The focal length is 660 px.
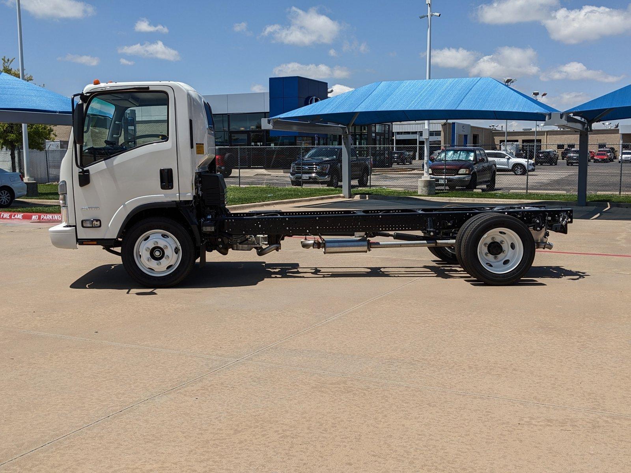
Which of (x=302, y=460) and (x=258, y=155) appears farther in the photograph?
(x=258, y=155)

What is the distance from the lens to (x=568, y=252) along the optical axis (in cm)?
1171

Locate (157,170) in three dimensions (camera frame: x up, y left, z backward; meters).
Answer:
(0.85, 2.03, -8.44)

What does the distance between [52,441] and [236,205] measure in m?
15.8

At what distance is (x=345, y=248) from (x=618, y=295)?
349cm

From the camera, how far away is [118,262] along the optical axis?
1091 cm

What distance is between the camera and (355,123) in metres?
25.7

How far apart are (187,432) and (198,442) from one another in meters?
0.16

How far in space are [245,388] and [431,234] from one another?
4916 millimetres

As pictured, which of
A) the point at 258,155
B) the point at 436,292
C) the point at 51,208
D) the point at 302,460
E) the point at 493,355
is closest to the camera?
the point at 302,460

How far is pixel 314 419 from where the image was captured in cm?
445

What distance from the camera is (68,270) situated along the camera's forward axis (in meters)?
10.2

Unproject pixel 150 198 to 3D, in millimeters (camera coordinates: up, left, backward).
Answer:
(496, 2134, -8484)

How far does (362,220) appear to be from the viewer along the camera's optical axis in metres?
9.00

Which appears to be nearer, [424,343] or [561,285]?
[424,343]

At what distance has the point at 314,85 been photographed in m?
46.2

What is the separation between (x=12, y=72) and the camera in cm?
3444

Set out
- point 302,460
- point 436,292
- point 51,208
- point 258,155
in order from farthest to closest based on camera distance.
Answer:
point 258,155 > point 51,208 > point 436,292 > point 302,460

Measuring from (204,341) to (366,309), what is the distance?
203 cm

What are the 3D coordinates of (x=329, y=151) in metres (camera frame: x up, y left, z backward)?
(3.95, -0.64, -30.72)

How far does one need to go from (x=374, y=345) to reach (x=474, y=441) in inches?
81.2

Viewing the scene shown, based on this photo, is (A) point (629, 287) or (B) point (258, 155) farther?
(B) point (258, 155)

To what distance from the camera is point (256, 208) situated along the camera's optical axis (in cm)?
2023
